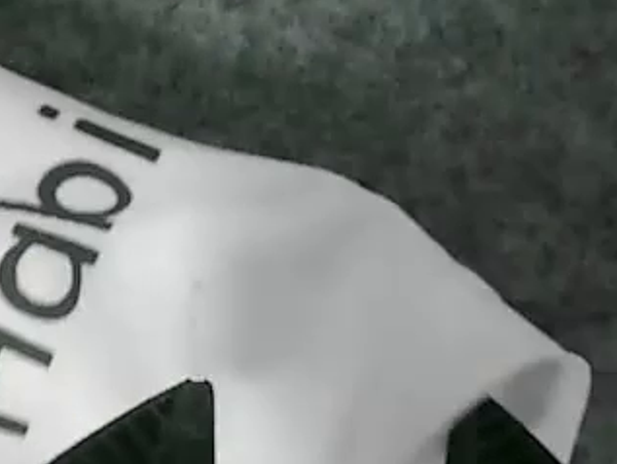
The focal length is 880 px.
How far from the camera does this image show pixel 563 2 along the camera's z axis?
0.470 ft

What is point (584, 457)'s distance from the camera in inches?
6.33

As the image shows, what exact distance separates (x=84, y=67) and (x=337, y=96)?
1.62 inches

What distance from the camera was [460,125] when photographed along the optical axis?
147 mm

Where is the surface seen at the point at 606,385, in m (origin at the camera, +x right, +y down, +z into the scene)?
(0.053, 0.027, 0.158)

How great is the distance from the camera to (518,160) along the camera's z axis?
14.8 centimetres

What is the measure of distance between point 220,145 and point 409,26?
0.04 metres

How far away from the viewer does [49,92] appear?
0.433 ft

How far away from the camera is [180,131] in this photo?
0.14 m

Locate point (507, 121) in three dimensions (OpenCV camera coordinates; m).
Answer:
(0.033, -0.018, 0.147)

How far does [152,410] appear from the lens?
12.2cm

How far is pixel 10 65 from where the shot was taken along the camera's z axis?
141mm

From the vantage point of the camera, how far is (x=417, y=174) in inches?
5.83

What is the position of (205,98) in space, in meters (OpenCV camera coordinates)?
(-0.017, -0.022, 0.143)

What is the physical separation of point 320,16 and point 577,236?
0.06m
